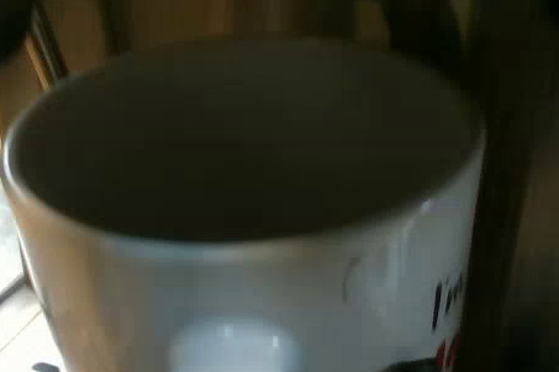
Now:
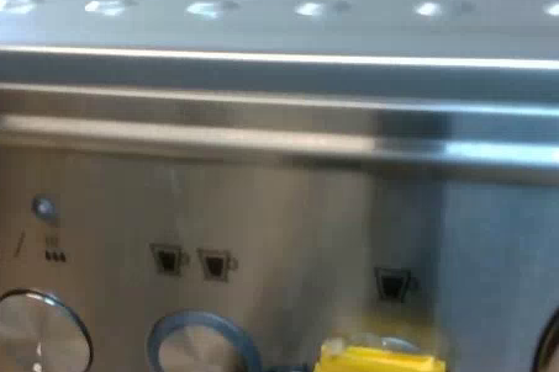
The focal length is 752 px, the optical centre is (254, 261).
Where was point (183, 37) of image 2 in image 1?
out of view
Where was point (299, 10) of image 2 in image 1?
out of view
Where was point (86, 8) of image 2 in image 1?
out of view
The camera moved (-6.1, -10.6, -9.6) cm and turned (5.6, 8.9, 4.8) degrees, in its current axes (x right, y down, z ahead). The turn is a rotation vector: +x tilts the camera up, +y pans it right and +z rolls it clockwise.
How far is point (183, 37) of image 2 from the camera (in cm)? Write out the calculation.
In image 1: out of view, so can't triangulate
Depth by eye ≈ 10.9 cm
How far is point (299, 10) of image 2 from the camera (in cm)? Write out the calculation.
In image 1: out of view, so can't triangulate
Depth by eye ≈ 11.8 cm
